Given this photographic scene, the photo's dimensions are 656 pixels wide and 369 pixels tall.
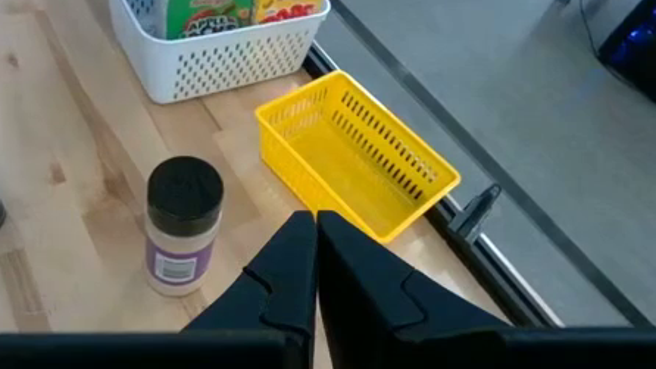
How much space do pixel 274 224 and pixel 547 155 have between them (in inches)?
67.25

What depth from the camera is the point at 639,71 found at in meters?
2.272

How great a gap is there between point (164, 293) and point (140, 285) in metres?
0.019

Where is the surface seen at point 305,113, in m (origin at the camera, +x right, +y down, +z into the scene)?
(-0.023, -0.067, 0.453)

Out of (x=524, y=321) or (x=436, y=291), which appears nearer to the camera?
(x=436, y=291)

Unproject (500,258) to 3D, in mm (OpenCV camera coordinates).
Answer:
(148, 63, 436)

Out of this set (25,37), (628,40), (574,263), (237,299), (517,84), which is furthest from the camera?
(628,40)

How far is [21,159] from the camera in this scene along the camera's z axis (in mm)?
365

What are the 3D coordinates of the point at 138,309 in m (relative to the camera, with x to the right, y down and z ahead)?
(-0.134, 0.088, 0.330)

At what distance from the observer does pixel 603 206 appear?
1.795m

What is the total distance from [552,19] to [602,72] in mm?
392

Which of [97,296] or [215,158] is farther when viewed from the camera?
[215,158]

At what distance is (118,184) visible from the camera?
379 mm

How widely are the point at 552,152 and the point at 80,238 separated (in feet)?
6.112

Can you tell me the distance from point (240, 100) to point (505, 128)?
1618 mm

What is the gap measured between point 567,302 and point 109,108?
146.1 centimetres

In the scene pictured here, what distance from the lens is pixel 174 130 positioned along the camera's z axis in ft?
1.402

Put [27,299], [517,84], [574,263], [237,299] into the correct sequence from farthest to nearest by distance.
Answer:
[517,84], [574,263], [27,299], [237,299]

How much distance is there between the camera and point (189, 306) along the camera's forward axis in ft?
1.122

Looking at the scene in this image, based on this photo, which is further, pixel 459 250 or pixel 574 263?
pixel 574 263

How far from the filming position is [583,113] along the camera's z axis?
6.873 feet

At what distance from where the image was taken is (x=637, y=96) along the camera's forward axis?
2.285 meters

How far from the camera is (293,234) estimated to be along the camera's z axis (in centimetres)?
9.2
